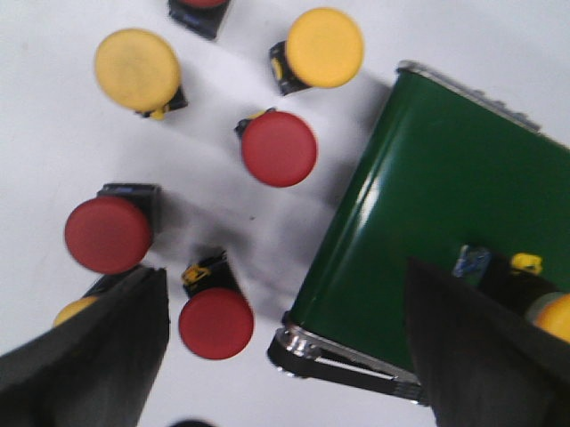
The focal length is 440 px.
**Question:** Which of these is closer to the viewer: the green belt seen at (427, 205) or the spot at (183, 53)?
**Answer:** Closer: the green belt seen at (427, 205)

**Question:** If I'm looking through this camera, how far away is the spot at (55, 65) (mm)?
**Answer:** Close to 264 millimetres.

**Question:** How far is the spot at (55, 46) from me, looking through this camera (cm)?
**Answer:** Close to 26.2 centimetres.

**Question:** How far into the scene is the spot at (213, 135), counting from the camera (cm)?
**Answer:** It's roughly 28.3 centimetres from the lens.

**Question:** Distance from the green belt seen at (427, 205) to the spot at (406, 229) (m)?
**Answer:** Somewhere around 0.018 metres.

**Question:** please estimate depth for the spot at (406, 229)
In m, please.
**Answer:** About 0.235 metres.

